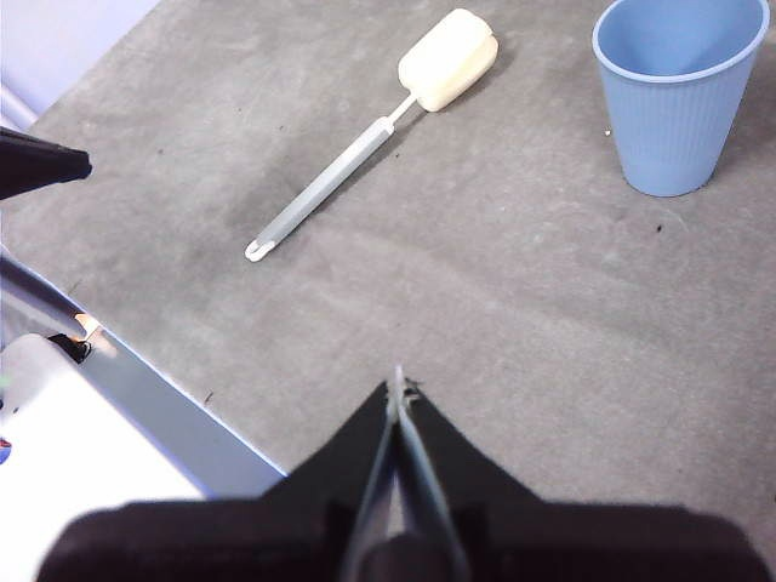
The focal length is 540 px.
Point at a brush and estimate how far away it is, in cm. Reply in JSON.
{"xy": [370, 147], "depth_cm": 45.7}
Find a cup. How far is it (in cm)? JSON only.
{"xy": [678, 89], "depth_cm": 27.1}
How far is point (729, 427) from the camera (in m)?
0.278
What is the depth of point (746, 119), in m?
0.363
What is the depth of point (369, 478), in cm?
8.6
